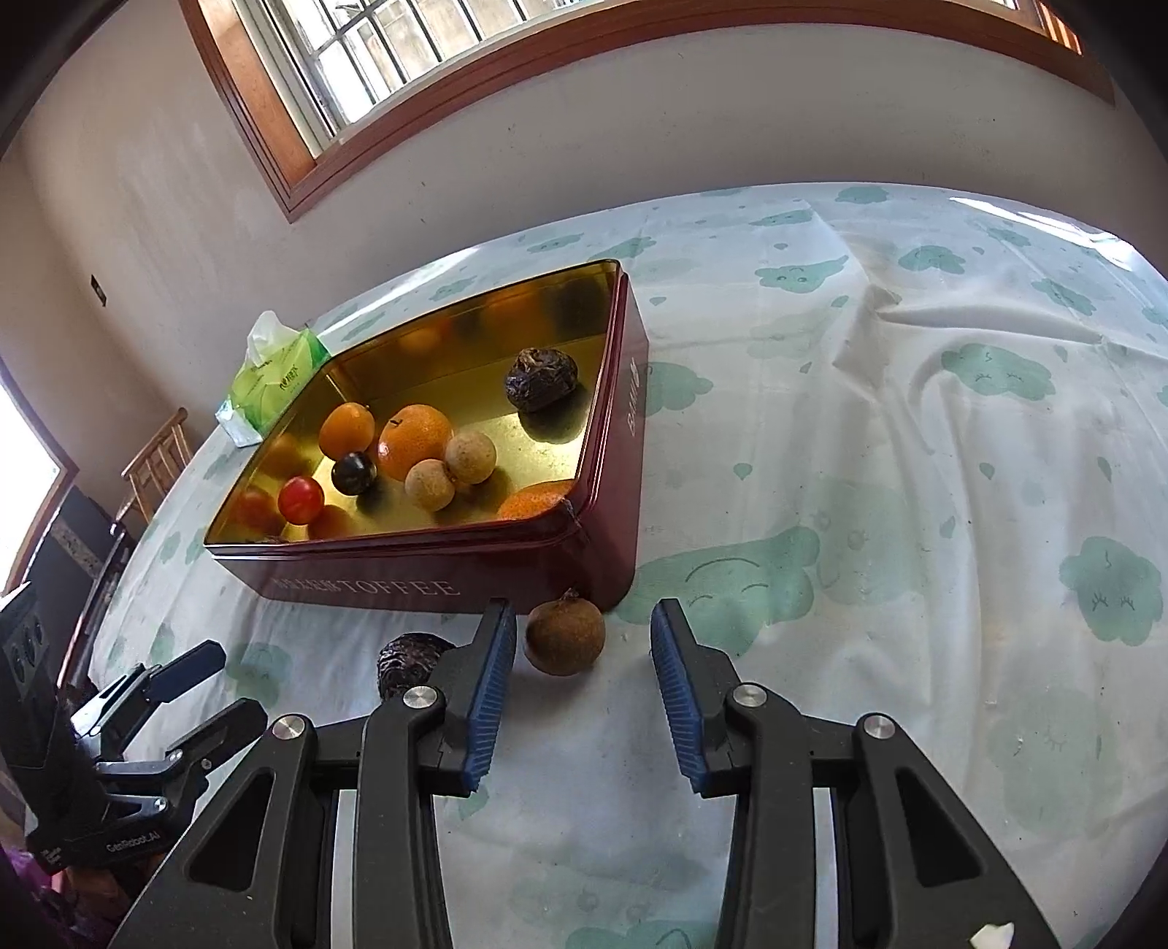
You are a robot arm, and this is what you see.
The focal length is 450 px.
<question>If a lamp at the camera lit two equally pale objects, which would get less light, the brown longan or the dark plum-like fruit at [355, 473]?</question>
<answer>the dark plum-like fruit</answer>
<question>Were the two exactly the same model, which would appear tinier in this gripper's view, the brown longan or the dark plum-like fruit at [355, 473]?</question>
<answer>the dark plum-like fruit</answer>
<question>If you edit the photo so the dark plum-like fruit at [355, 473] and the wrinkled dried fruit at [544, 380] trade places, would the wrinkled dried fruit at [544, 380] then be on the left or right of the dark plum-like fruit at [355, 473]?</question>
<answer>left</answer>
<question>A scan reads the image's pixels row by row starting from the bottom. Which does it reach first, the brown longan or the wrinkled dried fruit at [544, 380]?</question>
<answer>the brown longan</answer>
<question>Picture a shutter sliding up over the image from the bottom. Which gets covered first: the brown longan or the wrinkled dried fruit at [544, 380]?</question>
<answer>the brown longan</answer>
